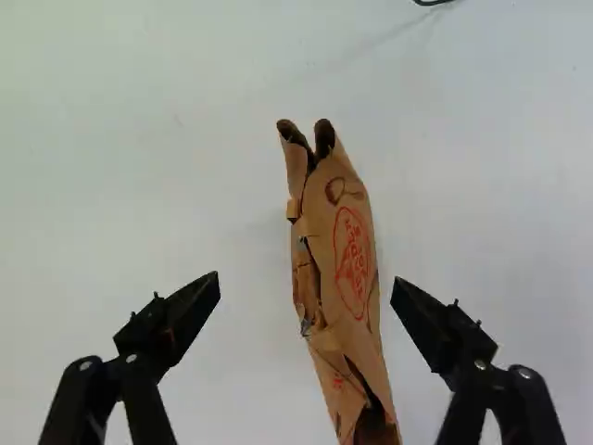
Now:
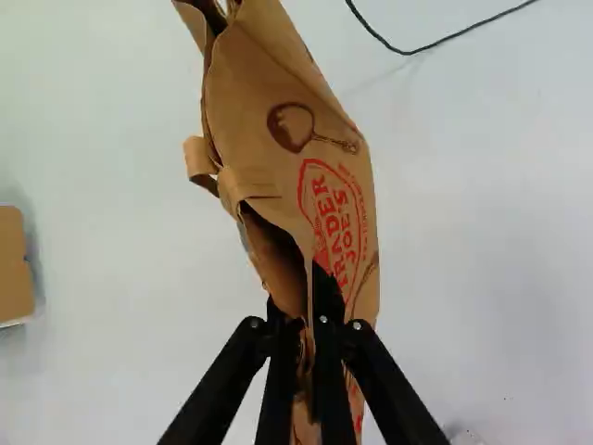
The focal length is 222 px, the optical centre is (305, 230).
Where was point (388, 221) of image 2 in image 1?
[397, 217]
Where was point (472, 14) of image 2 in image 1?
out of view
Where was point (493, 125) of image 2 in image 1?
[525, 100]
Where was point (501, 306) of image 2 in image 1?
[534, 325]
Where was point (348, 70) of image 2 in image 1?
[347, 27]
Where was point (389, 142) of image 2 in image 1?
[398, 117]
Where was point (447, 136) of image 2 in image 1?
[471, 112]
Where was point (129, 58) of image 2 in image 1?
[76, 14]
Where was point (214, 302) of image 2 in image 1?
hidden
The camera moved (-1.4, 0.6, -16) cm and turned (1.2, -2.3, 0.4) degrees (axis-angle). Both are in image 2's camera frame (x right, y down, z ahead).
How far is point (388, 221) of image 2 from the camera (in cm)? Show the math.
In image 1: (397, 217)
Lens distortion: small
With the camera's turn undone = (397, 217) rotated by (-1.2, 2.3, -0.4) degrees = (407, 221)
Parallax in x = 407 - 388 = 19 px
Pixels from centre = 407 - 305 = 102 px
Depth = (focal length * move right - pixels from centre * move ahead) / parallax = (222 * (-1.4) - 102 * (-16)) / 19 = (-310.8 - (-1632)) / 19 = 1321.2 / 19 = 69.5 cm
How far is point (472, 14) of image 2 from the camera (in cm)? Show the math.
In image 1: out of view, so can't triangulate
Estimated depth ~ 74.8 cm
